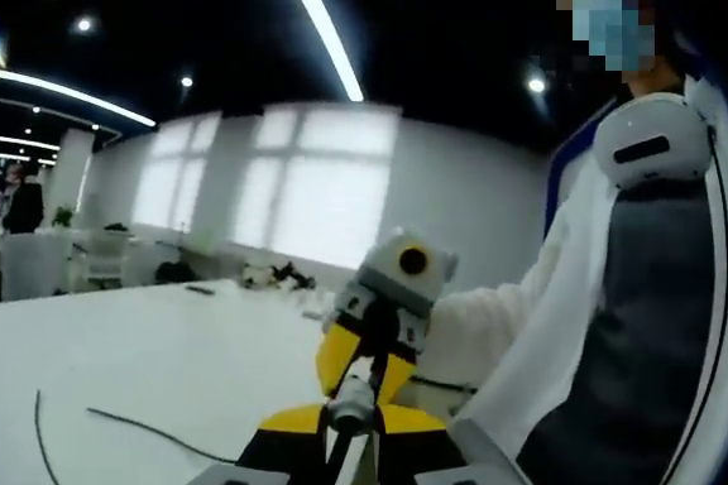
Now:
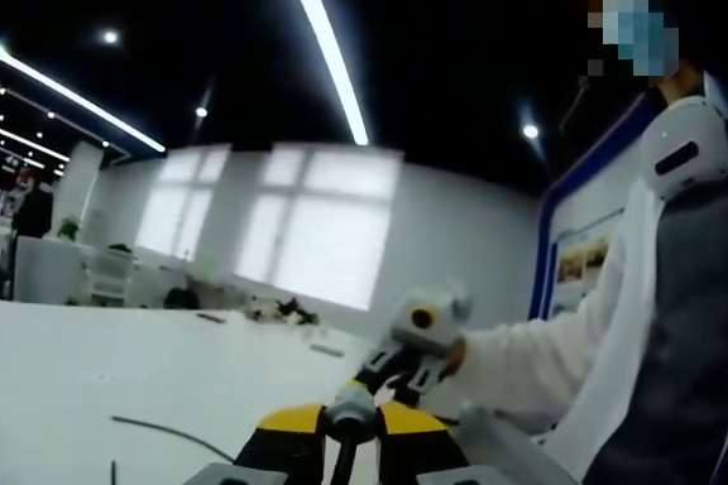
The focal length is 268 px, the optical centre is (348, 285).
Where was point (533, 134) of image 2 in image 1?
[540, 88]
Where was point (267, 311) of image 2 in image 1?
[260, 278]
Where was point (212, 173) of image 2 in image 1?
[205, 142]
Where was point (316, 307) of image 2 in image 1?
[314, 270]
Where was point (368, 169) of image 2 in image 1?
[365, 126]
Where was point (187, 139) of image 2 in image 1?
[176, 110]
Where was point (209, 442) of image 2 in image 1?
[169, 433]
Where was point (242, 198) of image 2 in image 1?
[235, 165]
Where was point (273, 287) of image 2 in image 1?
[270, 251]
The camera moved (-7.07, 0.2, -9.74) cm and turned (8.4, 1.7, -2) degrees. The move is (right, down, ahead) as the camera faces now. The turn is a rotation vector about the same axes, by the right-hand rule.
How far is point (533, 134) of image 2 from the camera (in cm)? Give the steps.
In image 1: (540, 88)
Lens distortion: too large to triangulate
Depth by eye: about 147.9 cm
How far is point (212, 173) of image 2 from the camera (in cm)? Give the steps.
In image 1: (205, 142)
Lens distortion: too large to triangulate
Depth by eye: about 300.4 cm
